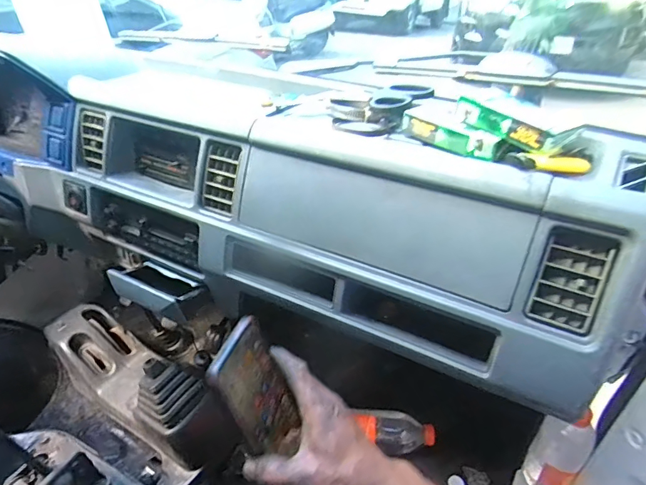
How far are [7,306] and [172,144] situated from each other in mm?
788

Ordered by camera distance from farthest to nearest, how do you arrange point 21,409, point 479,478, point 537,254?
point 21,409 > point 479,478 > point 537,254

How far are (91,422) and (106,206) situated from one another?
0.594 meters

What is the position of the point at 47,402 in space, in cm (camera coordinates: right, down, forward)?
(-61.9, 35.9, 98.1)

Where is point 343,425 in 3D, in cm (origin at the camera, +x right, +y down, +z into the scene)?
(1.8, 16.5, 39.6)

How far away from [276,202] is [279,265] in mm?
70

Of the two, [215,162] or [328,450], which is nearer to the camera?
[328,450]

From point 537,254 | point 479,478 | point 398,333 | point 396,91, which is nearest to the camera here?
point 537,254

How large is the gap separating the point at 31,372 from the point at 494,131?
1088 millimetres

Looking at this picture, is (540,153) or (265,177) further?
(265,177)

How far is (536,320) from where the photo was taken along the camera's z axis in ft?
1.264

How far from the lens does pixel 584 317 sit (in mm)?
368

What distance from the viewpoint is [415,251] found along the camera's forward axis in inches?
16.79

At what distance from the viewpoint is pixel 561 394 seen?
0.380m

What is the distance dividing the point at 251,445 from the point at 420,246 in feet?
0.771

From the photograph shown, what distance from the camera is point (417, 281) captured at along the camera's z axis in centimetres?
42.9

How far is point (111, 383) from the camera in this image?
934 mm

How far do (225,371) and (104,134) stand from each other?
39.8cm

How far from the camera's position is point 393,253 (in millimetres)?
437

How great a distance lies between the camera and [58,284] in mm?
1127

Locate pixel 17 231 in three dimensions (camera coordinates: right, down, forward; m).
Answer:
(-0.460, -0.017, 0.658)

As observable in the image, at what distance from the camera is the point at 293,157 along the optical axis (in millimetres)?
469

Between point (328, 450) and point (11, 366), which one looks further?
point (11, 366)
